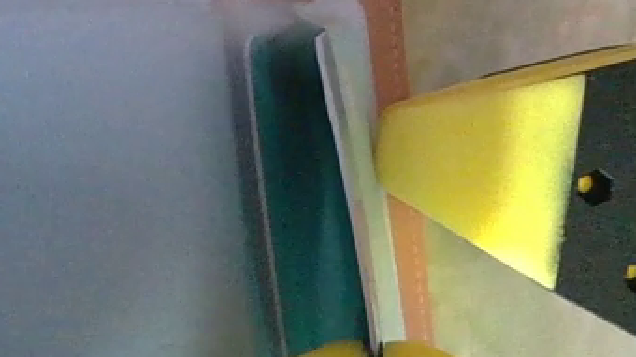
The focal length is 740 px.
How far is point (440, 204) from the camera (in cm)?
13.0
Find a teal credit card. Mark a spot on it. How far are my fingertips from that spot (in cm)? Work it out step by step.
Where the fingertips would meet: at (376, 337), depth: about 9.5 cm
Teal credit card: at (313, 243), depth: about 13.3 cm
Forward = object depth - fingertip depth = 13.3 - 9.5 = 3.8 cm
Right of the fingertips: about -1.1 cm
Down from the fingertips: about -0.5 cm
Total distance = sqrt(forward^2 + right^2 + down^2) = sqrt(3.8^2 + (-1.1)^2 + (-0.5)^2) = 4.0 cm
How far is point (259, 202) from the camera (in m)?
0.130
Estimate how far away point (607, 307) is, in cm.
12.2
